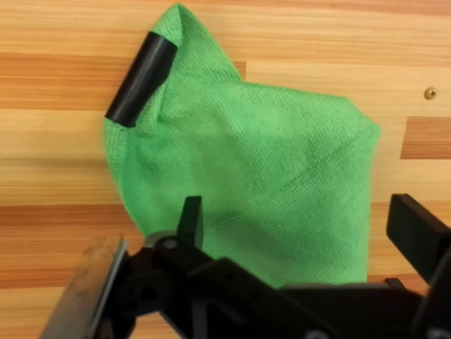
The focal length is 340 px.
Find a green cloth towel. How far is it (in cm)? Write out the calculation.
Position in the image: (260, 147)
Edge pixels: (143, 110), (368, 226)
Apparent size = sqrt((368 - 143)^2 + (226 - 110)^2) = 253 px
Actual size ≈ 15.1 cm
Depth = focal length * actual size / apparent size = 340 * 15.1 / 253 = 20.3 cm
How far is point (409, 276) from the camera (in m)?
0.261
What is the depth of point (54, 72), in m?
0.194
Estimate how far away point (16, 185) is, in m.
0.211
